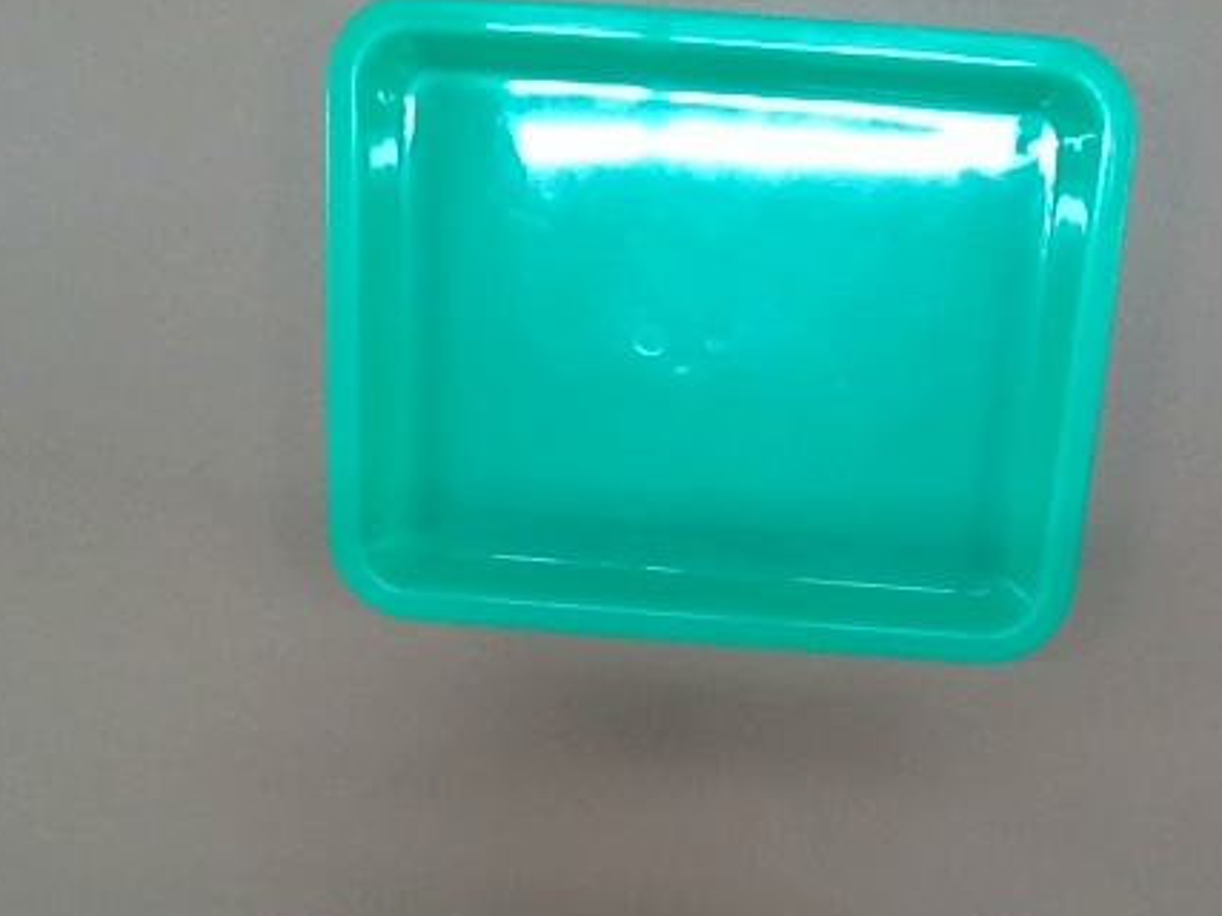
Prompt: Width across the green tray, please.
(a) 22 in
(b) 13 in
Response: (b)

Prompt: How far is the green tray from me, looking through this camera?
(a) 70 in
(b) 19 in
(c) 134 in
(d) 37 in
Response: (b)

